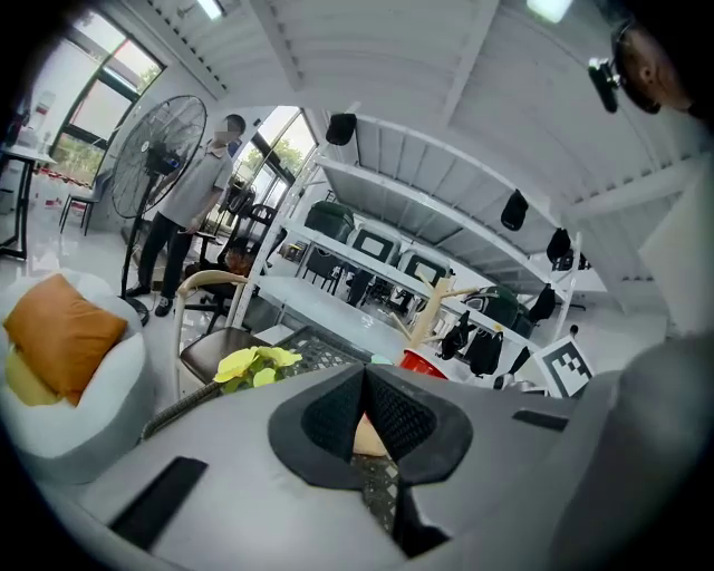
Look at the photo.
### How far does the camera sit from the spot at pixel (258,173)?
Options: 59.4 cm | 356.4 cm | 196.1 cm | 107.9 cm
356.4 cm

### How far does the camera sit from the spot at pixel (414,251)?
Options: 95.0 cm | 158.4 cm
95.0 cm

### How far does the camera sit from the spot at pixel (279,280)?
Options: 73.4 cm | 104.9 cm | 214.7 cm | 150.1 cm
104.9 cm

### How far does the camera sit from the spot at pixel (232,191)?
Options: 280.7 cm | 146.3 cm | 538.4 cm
280.7 cm

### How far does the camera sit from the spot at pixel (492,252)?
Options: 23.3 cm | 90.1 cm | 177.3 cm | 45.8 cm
90.1 cm

